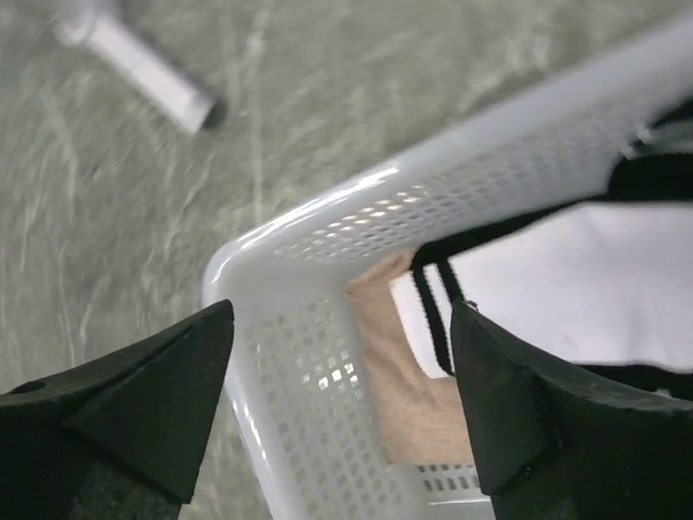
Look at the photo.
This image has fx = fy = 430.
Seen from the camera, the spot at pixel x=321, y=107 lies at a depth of 32.5 cm.
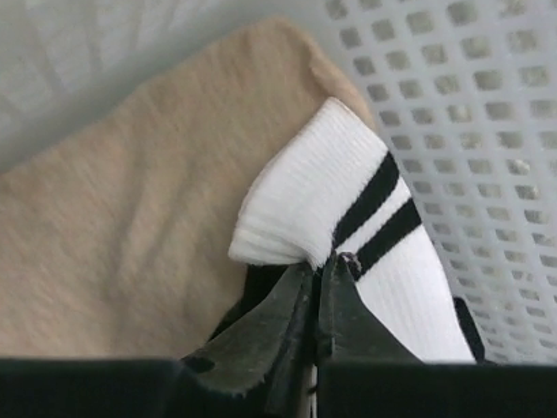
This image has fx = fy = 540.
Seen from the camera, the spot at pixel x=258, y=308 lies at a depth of 10.4 cm.
